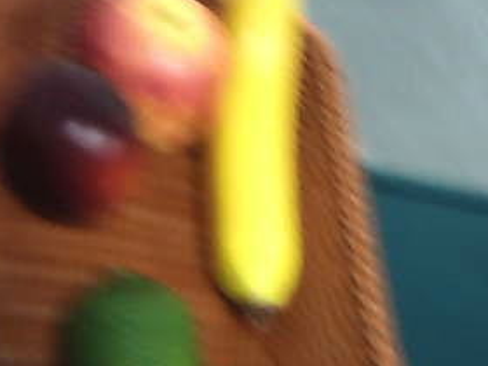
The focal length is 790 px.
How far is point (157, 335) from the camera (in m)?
0.291
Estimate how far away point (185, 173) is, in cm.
41.1
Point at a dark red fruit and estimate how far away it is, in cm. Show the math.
Position in the image: (70, 152)
Endpoints: (20, 95), (122, 197)
Span in pixels = √((122 − 20)² + (197 − 95)²) = 144 px
Real span ≈ 5.8 cm
Depth = focal length × real span ÷ span in pixels = 790 × 5.8 ÷ 144 = 31.8 cm
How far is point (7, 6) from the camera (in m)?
0.377
